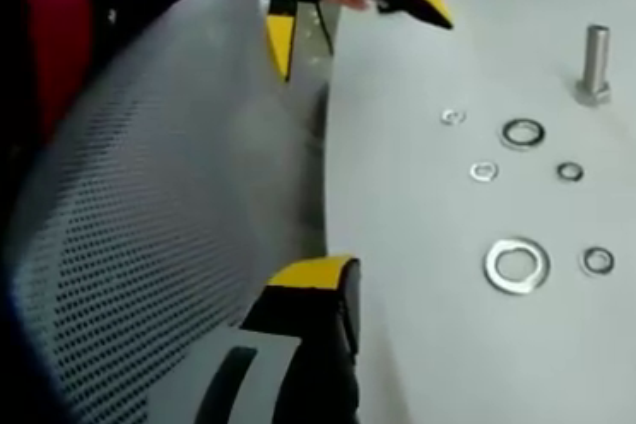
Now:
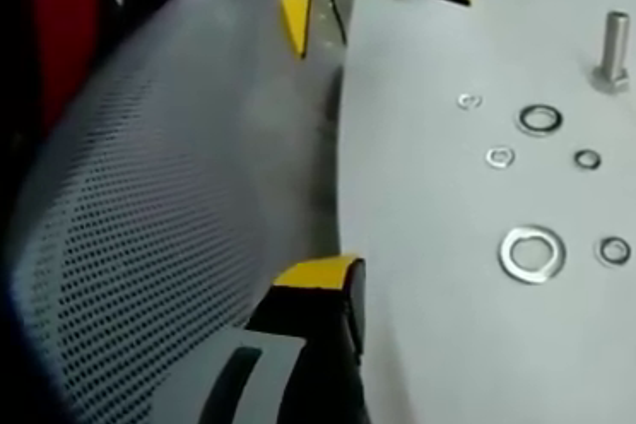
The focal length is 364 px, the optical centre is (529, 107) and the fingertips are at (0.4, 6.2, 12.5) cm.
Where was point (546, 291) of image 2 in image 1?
[533, 301]
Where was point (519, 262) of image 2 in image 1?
[504, 273]
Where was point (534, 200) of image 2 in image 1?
[518, 213]
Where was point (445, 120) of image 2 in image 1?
[429, 136]
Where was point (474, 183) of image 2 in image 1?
[459, 197]
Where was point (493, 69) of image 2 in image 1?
[476, 85]
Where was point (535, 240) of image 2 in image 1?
[520, 251]
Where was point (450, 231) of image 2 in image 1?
[437, 244]
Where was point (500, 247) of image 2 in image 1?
[485, 259]
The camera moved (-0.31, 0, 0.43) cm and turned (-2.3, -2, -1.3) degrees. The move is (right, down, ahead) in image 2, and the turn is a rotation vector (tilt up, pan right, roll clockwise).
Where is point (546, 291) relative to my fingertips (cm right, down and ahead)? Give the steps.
Same point in image 1: (533, 301)
Lens distortion: too large to triangulate
Depth ≈ 16.5 cm
Right of the camera ≈ 0.8 cm
Down from the camera ≈ 9.2 cm
From the fingertips = (right, down, depth) − fingertips = (0.8, 9.2, 16.5) − (0.4, 6.2, 12.5) = (0.4, 3.0, 4.0) cm
Between the fingers? no
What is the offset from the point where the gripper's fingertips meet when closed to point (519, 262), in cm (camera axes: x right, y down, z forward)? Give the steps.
Same point in image 1: (504, 273)
Lens distortion: too large to triangulate
Depth ≈ 17.9 cm
Right of the camera ≈ -0.5 cm
Down from the camera ≈ 8.2 cm
From the fingertips = (right, down, depth) − fingertips = (-0.5, 8.2, 17.9) − (0.4, 6.2, 12.5) = (-0.9, 2.0, 5.4) cm
Between the fingers? no
